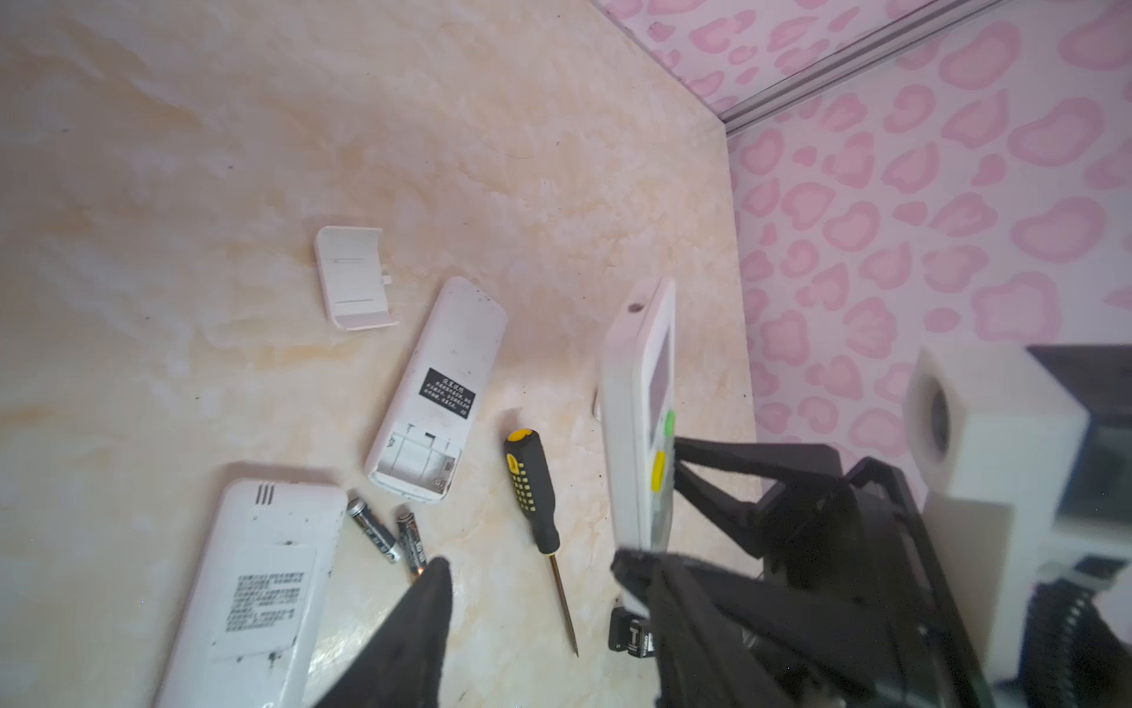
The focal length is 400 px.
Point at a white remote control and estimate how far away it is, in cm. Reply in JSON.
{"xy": [638, 417], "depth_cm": 12.0}
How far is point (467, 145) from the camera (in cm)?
30.0
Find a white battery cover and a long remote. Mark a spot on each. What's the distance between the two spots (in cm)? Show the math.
White battery cover: at (352, 278), depth ≈ 23.3 cm
Long remote: at (257, 582), depth ≈ 17.9 cm
Offset across the image ≈ 13.9 cm
Depth offset = 23.3 - 17.9 = 5.4 cm
Distance = √(offset across the image² + depth offset²) = √(13.9² + 5.4²) = 14.9 cm
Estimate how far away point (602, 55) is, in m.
0.442
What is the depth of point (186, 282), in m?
0.183
